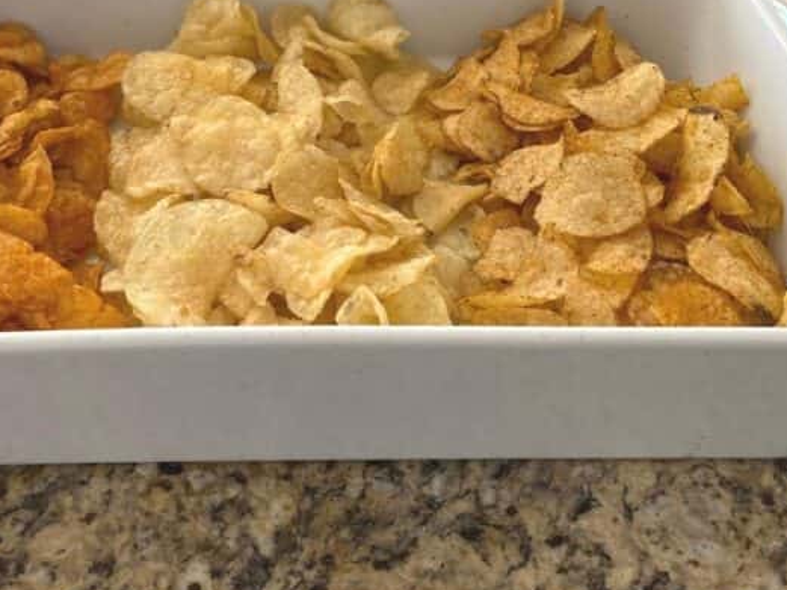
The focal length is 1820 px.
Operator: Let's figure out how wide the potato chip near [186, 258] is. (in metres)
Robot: around 0.047 metres
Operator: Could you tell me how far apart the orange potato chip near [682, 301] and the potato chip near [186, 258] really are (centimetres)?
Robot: around 15.4 centimetres
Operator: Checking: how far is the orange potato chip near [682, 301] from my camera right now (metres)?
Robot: around 0.563 metres
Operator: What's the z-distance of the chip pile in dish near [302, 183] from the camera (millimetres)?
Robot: around 598 millimetres
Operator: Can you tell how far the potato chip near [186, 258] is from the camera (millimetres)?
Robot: around 560 millimetres
